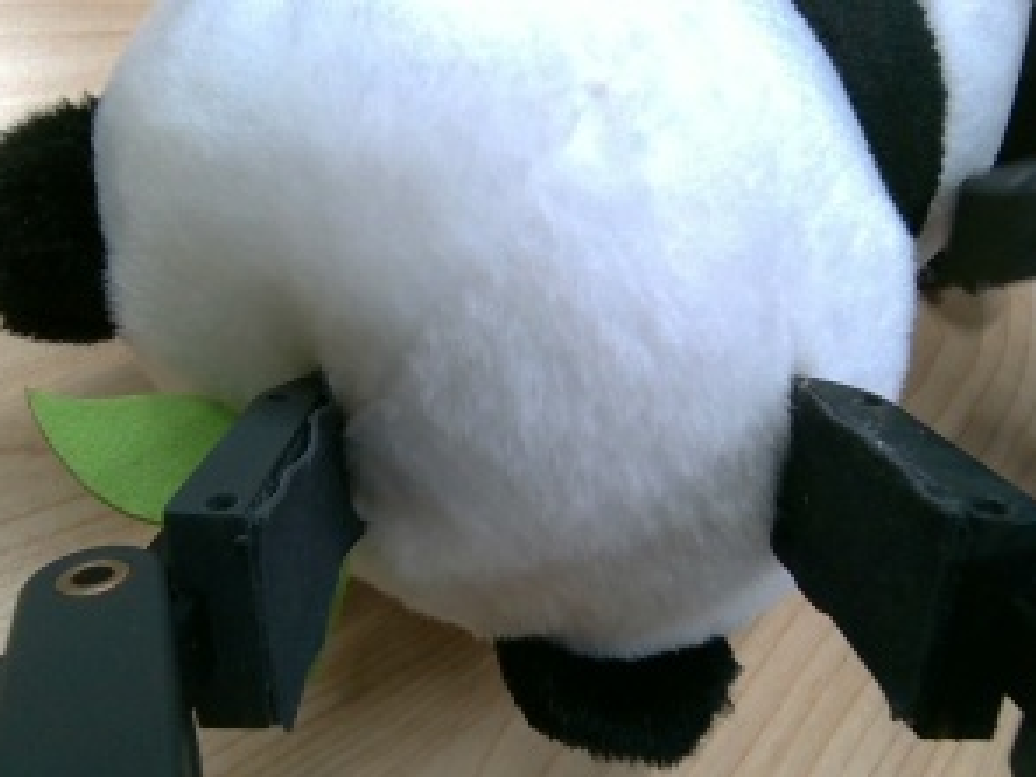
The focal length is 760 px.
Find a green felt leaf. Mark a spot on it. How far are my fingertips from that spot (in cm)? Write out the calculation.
Where the fingertips would meet: pixel (554, 433), depth ≈ 11.2 cm
Green felt leaf: pixel (120, 449), depth ≈ 12.8 cm
Forward = object depth - fingertip depth = 12.8 - 11.2 = 1.6 cm
Right of the fingertips ≈ -7.2 cm
Down from the fingertips ≈ 0.3 cm
Distance = sqrt(forward^2 + right^2 + down^2) = sqrt(1.6^2 + (-7.2)^2 + 0.3^2) = 7.4 cm
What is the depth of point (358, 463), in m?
0.095
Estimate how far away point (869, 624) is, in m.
0.075
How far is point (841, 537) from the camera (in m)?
0.080
